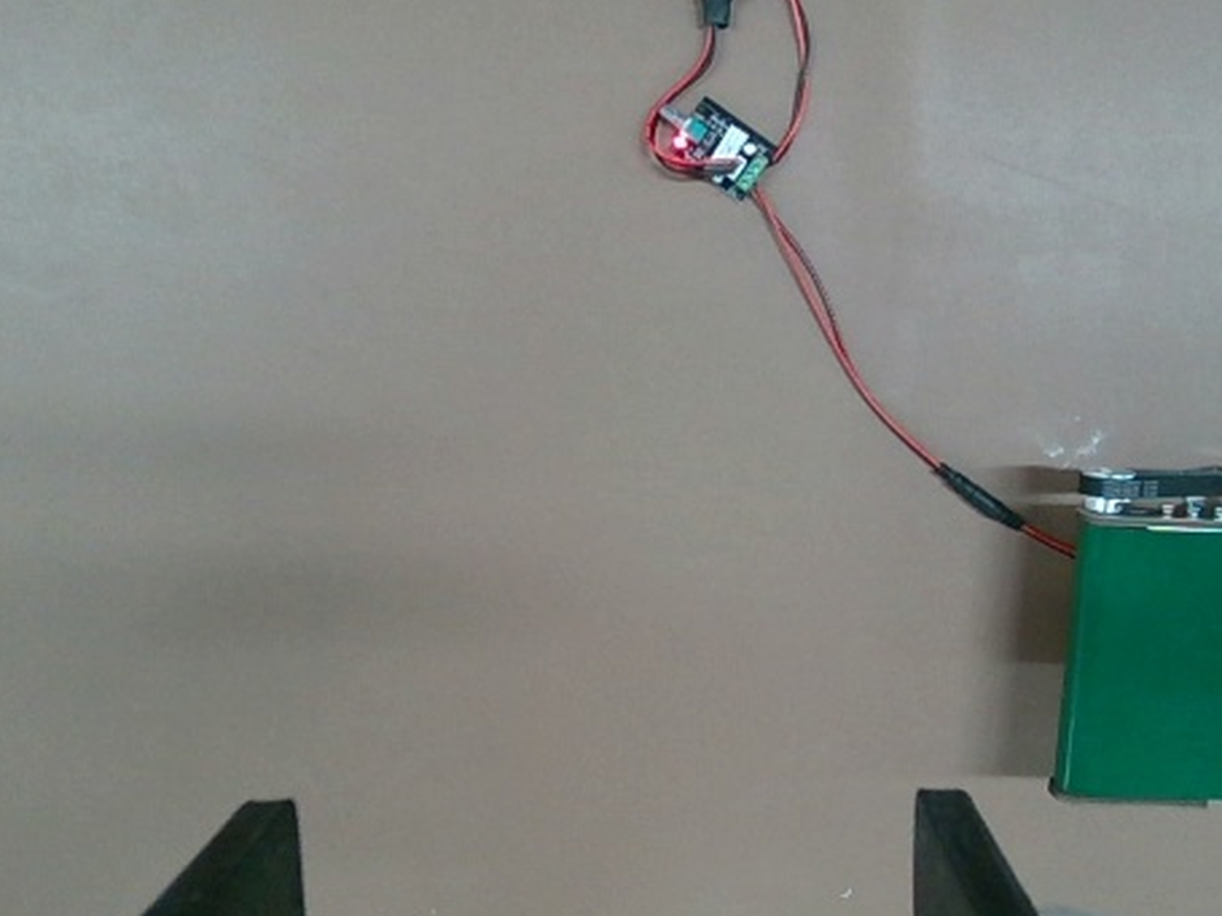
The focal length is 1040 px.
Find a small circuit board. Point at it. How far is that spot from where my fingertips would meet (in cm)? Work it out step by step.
Where the fingertips would meet: pixel (614, 818), depth ~ 16.4 cm
Small circuit board: pixel (710, 138), depth ~ 56.0 cm
Forward = object depth - fingertip depth = 56.0 - 16.4 = 39.6 cm
Right of the fingertips ~ 2.7 cm
Down from the fingertips ~ -21.7 cm
Straight-line distance = sqrt(forward**2 + right**2 + down**2) = sqrt(39.6**2 + 2.7**2 + (-21.7)**2) = 45.2 cm
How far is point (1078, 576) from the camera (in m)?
0.551
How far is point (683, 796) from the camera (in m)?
0.624
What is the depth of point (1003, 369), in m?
0.593
